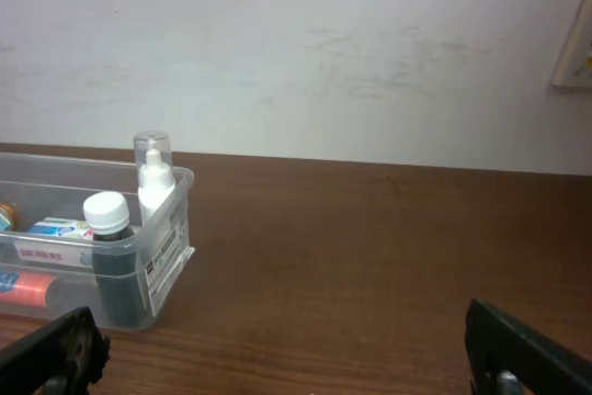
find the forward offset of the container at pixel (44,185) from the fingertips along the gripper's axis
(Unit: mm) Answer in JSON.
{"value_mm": 288}

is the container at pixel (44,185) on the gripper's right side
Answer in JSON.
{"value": false}

